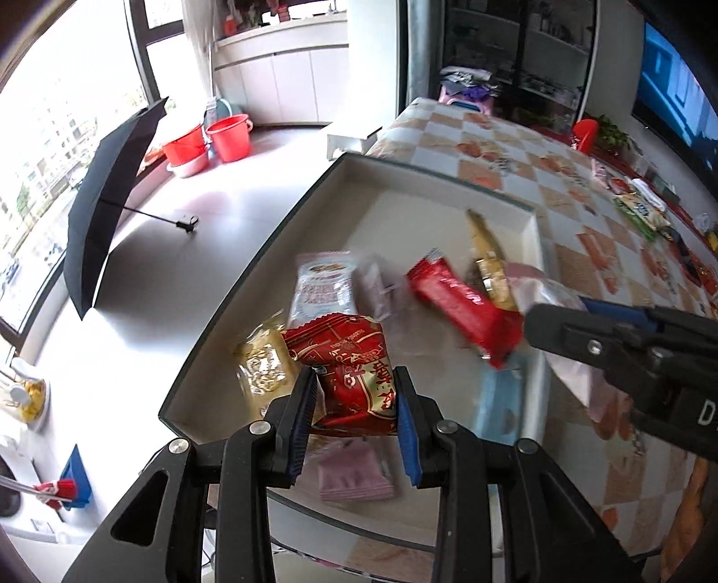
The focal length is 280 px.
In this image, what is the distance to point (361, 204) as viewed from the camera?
25.5 cm

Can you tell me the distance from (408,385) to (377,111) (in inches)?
64.21

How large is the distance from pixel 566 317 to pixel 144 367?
43.03 inches

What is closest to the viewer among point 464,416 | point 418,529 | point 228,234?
point 418,529

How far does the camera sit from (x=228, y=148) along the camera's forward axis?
4.541ft

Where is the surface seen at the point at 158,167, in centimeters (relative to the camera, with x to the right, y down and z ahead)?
(-132.2, -93.4, 134.5)

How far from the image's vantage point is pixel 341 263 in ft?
0.625

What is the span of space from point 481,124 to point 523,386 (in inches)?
20.43

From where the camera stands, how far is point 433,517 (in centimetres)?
11.8

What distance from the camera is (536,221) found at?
211 millimetres

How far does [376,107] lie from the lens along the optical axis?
1.254 metres

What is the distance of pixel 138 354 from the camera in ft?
2.583

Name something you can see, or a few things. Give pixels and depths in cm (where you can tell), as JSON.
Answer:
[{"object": "black umbrella", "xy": [108, 197]}, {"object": "gold bar", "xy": [487, 256], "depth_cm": 18.3}, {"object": "checkered cloth", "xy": [597, 215]}, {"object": "long red bar", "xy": [462, 301], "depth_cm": 16.3}, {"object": "pink packet", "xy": [321, 287], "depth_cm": 17.5}, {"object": "white tray", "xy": [269, 251], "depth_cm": 19.1}]

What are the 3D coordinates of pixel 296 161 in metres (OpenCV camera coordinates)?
(-0.322, -0.810, 1.377)

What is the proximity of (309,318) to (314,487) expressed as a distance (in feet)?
0.330

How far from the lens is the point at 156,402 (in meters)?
0.699

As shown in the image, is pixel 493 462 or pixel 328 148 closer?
pixel 493 462

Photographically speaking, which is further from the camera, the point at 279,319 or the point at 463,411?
the point at 279,319
